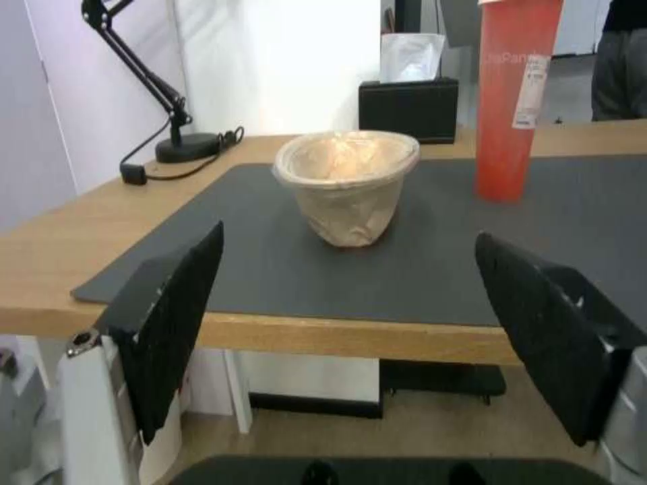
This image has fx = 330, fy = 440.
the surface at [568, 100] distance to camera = 234.8cm
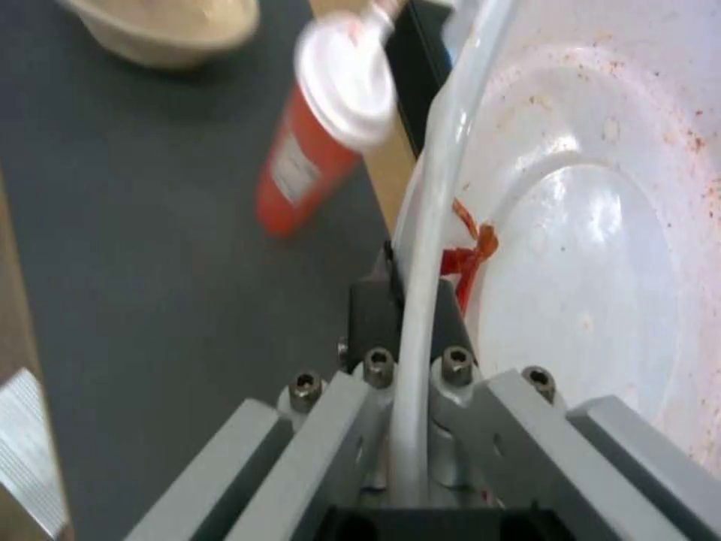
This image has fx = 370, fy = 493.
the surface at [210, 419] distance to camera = 34.5cm
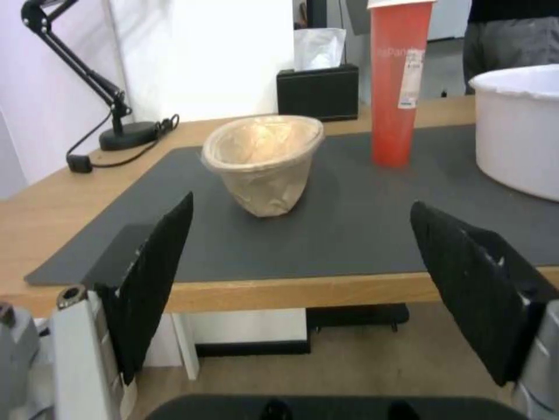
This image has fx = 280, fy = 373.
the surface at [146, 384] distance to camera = 112.6cm
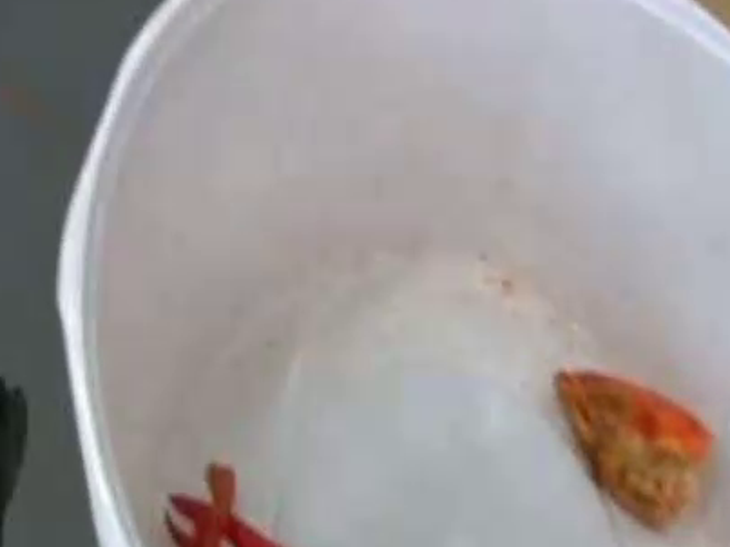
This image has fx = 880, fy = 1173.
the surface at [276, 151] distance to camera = 26.9cm
